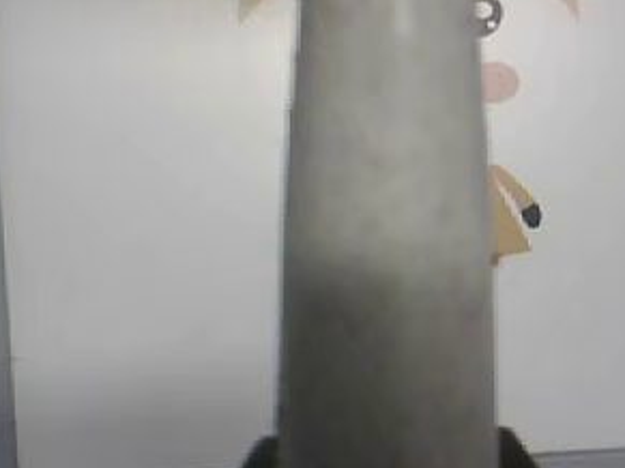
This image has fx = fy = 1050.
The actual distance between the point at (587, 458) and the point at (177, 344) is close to 11.6cm.
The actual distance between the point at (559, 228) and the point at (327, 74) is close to 20.5cm.
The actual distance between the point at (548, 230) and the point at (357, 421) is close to 20.6cm.
